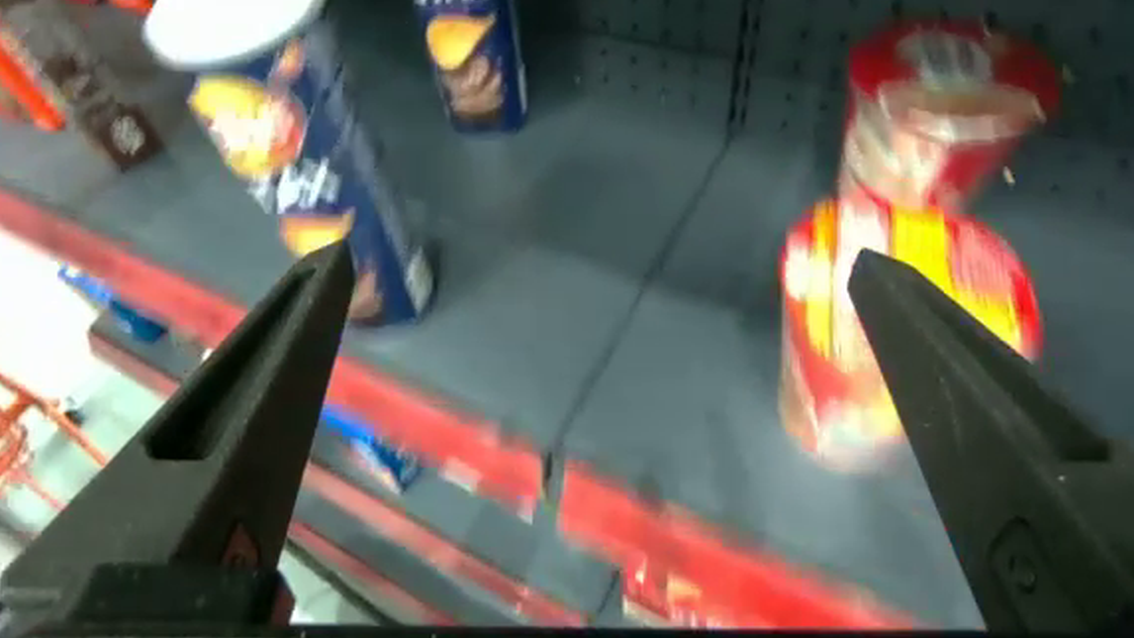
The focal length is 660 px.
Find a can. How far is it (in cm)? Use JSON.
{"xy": [481, 56], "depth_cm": 46.2}
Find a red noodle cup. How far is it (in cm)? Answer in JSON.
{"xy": [952, 86], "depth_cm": 35.7}
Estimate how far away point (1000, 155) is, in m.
0.358
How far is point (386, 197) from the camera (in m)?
0.345
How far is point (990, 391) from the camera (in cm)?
8.9
